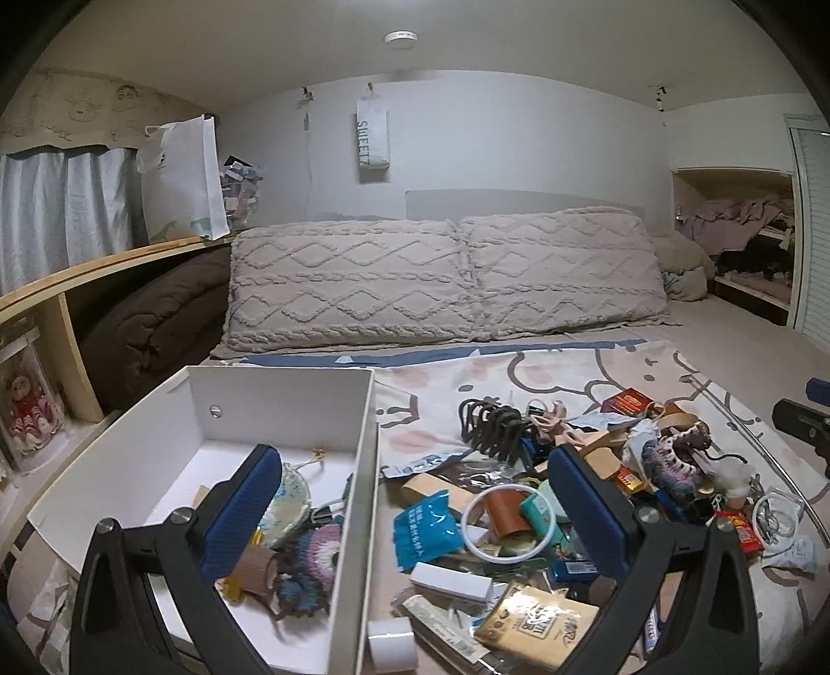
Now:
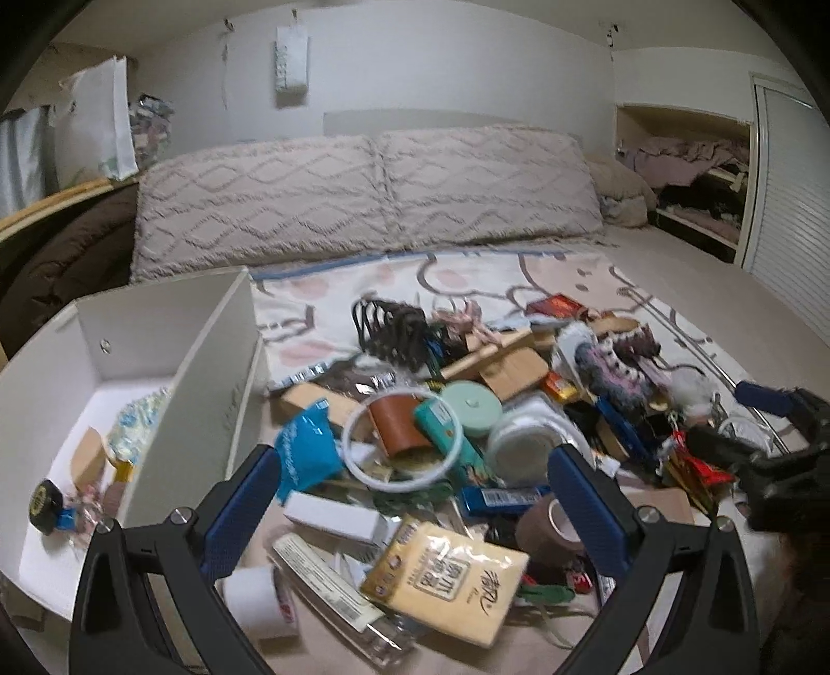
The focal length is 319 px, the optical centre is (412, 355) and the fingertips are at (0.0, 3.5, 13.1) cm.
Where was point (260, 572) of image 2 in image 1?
[400, 623]
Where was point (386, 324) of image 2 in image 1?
[489, 423]
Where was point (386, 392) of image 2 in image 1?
[496, 486]
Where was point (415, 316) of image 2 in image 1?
[517, 421]
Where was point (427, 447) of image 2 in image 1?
[528, 531]
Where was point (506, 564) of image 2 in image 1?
[582, 613]
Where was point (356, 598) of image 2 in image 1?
[471, 640]
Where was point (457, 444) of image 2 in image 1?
[551, 529]
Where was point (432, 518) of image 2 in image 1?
[527, 582]
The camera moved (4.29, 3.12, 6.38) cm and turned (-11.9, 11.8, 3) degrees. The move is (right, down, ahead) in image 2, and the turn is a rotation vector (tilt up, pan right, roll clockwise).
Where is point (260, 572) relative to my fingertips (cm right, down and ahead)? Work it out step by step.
Same point in image 1: (400, 623)
Lens distortion: too large to triangulate
Depth: about 12.2 cm
Right of the camera: about -7.8 cm
Down from the camera: about 11.2 cm
From the fingertips = (right, down, depth) - fingertips = (-7.8, 11.2, 12.2) - (0.0, 3.5, 13.1) = (-7.8, 7.7, -0.9) cm
If I closed now, would that point be between the fingertips? no
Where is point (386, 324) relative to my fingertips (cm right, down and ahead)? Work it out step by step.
Same point in image 1: (489, 423)
Lens distortion: too large to triangulate
Depth: about 32.3 cm
Right of the camera = (x - centre x) * depth / focal length = (386 - 412) * 32.3 / 319 = -2.6 cm
Down from the camera = (y - centre y) * depth / focal length = (324 - 355) * 32.3 / 319 = -3.1 cm
From the fingertips = (right, down, depth) - fingertips = (-2.6, -3.1, 32.3) - (0.0, 3.5, 13.1) = (-2.6, -6.6, 19.2) cm
If I closed now, would that point be between the fingertips? no
